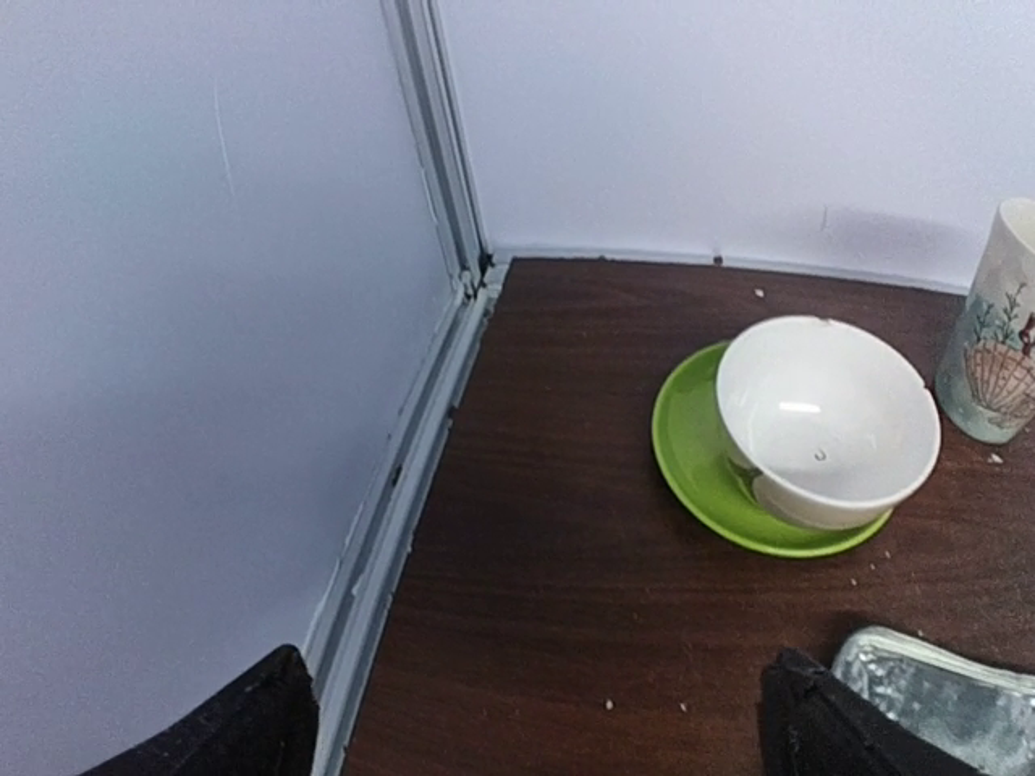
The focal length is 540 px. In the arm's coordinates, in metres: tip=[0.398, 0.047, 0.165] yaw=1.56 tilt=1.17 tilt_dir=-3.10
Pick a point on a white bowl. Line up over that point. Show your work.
White bowl: at (828, 413)
Spot straight below the gripper: (578, 760)
Offset right in the image ≈ 0.152 m
Offset up in the image ≈ 0.163 m
Image right, in the arm's axes = (cos(yaw), sin(yaw)) = (cos(1.56), sin(1.56)) = (0.011, 1.000)
Image up, in the arm's axes = (-sin(yaw), cos(yaw)) = (-1.000, 0.011)
Move = offset right × image right + offset up × image up = 0.152 × (0.011, 1.000) + 0.163 × (-1.000, 0.011) = (-0.161, 0.154) m
Target = tip + move = (0.398, 0.047) + (-0.161, 0.154) = (0.237, 0.201) m
Length of the move = √((-0.161)² + 0.154²) = 0.223 m
Already lined up (within 0.02 m)? 0.223 ≥ 0.02, so no
